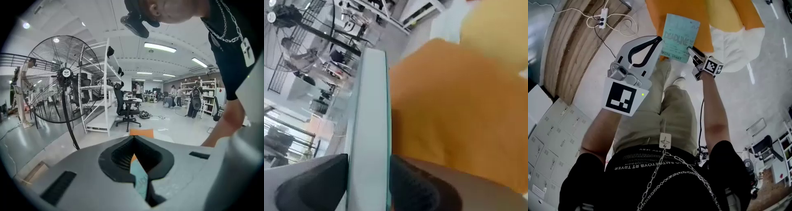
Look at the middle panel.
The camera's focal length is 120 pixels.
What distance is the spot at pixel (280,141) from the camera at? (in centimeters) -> 209.3 centimeters.
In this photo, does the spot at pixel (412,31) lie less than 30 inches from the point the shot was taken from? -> No.
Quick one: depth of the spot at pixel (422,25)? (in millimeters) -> 1216 millimeters.
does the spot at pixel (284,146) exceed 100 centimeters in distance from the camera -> Yes.
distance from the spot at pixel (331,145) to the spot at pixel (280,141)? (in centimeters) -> 217.2 centimeters.
